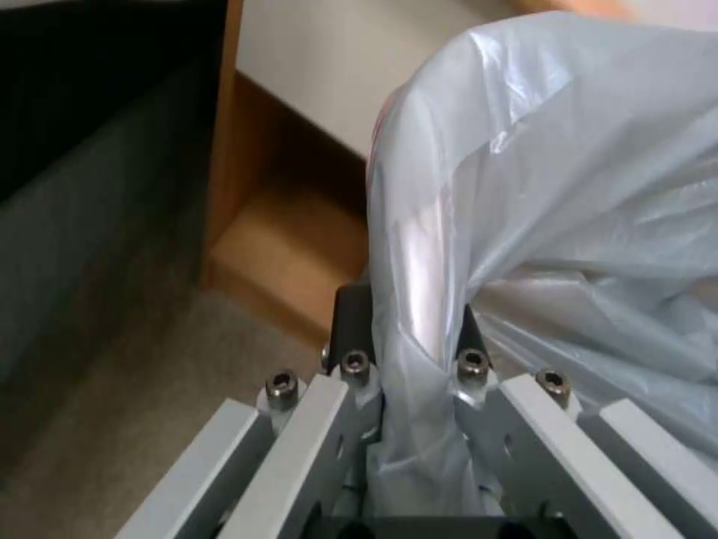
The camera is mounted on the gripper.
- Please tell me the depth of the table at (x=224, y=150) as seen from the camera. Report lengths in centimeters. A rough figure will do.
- 40 centimeters
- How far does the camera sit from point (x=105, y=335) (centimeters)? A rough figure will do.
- 45 centimeters
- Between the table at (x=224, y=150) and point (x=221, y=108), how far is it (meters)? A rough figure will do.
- 0.04 meters
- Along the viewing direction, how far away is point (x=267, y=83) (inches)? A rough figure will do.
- 14 inches
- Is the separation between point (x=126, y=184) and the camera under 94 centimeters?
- yes
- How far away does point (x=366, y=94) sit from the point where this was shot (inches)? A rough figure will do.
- 13 inches
